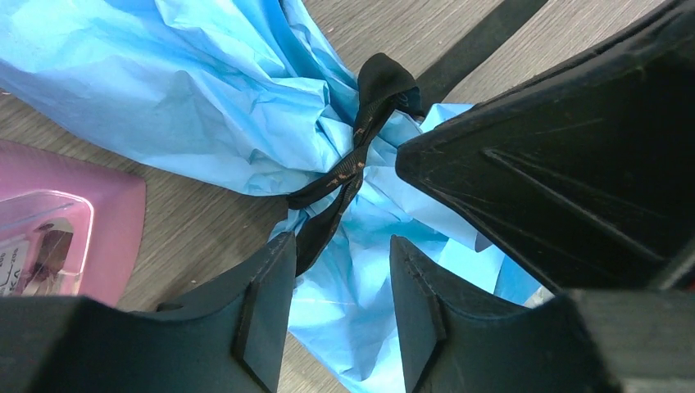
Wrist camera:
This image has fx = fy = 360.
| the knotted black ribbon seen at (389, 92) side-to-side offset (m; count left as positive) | -0.02 |
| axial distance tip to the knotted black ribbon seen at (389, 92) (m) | 0.05 |
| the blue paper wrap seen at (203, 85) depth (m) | 0.13 |
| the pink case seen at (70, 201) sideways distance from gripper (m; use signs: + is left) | +0.10 |
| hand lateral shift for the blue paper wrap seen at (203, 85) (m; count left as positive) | +0.05 |
